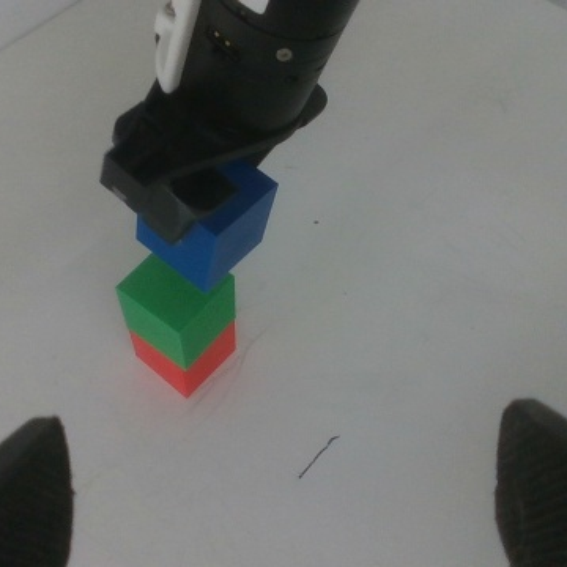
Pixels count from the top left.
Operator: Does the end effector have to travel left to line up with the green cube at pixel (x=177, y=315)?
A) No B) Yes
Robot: B
